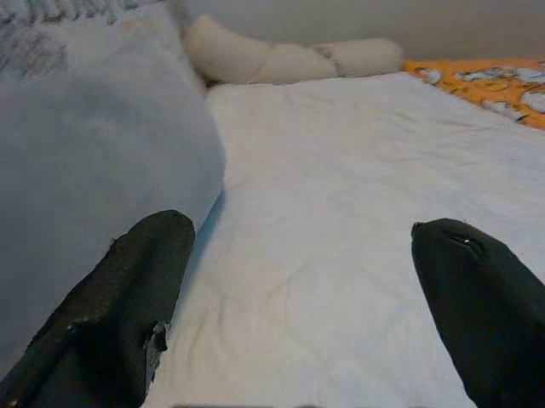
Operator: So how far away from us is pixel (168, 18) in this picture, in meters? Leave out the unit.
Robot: 0.836
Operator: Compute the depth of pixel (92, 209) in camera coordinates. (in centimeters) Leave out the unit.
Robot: 24.3
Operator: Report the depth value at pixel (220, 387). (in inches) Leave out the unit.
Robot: 11.3
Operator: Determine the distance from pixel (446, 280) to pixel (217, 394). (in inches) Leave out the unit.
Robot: 10.2
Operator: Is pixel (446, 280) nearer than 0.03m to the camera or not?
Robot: no
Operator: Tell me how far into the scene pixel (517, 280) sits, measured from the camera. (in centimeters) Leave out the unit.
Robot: 6.6
